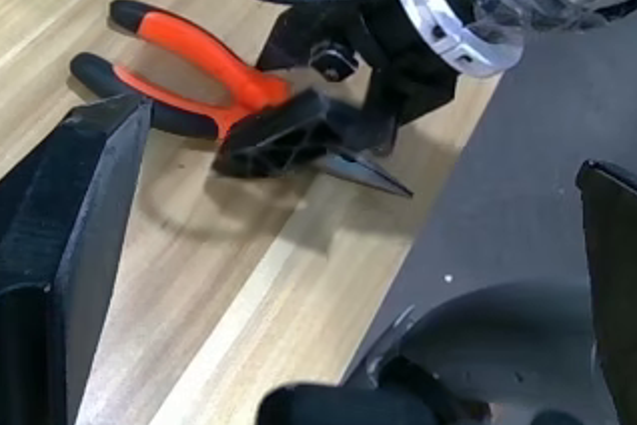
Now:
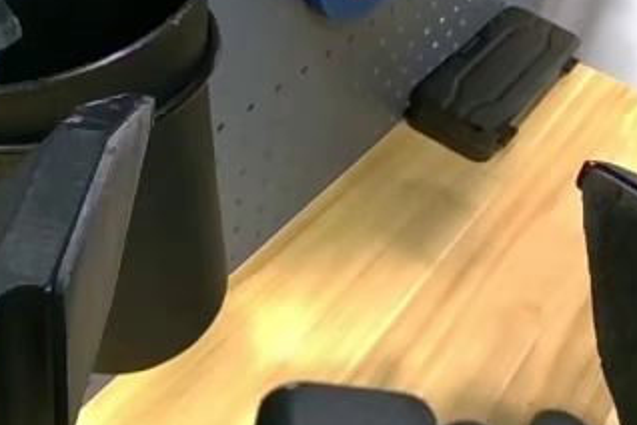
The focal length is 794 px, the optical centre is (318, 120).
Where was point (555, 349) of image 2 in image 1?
hidden
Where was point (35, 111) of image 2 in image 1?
out of view
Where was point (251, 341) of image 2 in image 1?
out of view
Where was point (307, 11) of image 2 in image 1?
out of view
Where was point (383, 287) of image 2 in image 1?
out of view
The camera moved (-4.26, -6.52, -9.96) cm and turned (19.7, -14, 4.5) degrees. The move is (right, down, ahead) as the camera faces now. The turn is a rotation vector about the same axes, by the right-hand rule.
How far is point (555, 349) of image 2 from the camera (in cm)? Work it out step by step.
Match in image 1: hidden, so can't triangulate
Depth by eye ≈ 51.2 cm
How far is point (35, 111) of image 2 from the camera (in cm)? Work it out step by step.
Match in image 1: out of view, so can't triangulate
Depth by eye ≈ 16.0 cm
